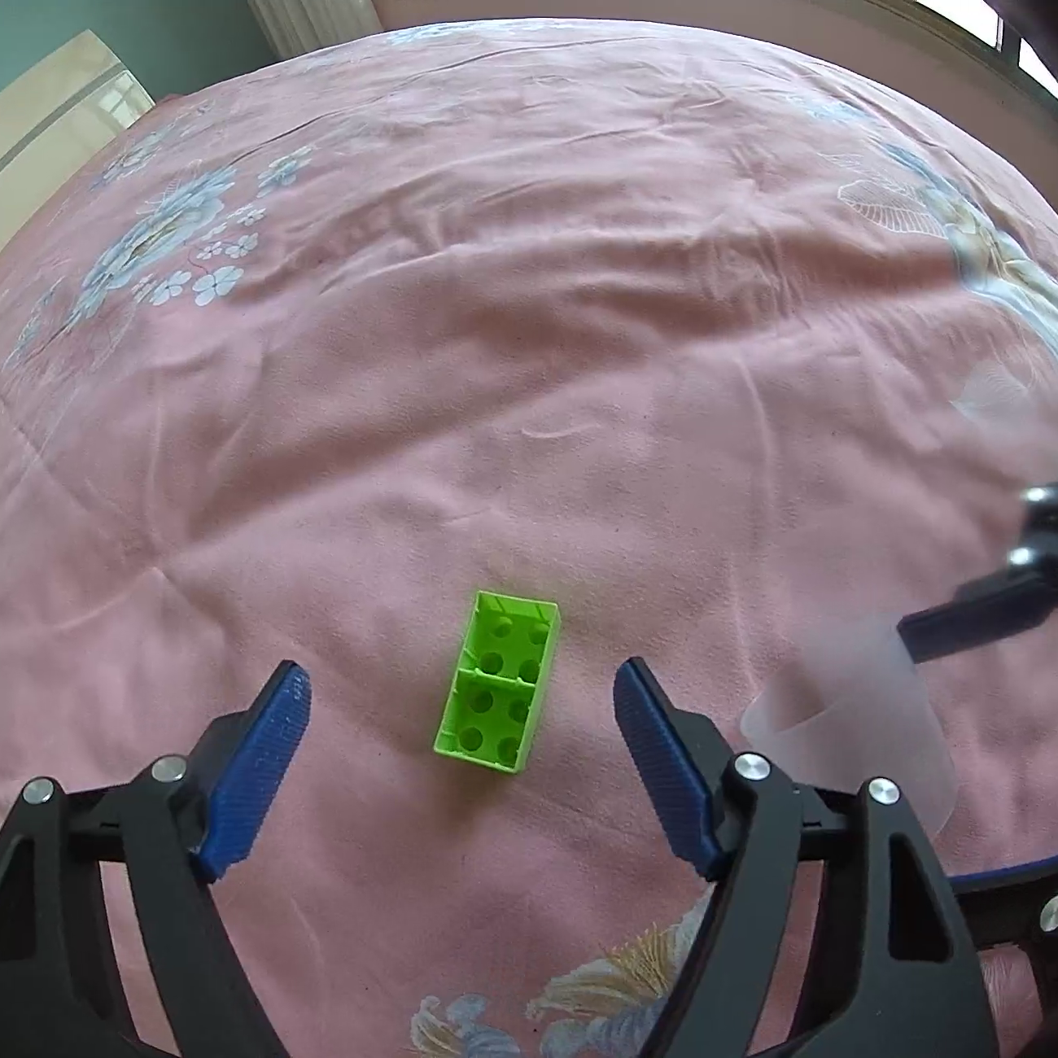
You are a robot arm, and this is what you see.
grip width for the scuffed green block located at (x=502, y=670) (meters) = 0.02
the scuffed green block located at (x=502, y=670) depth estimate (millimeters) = 123
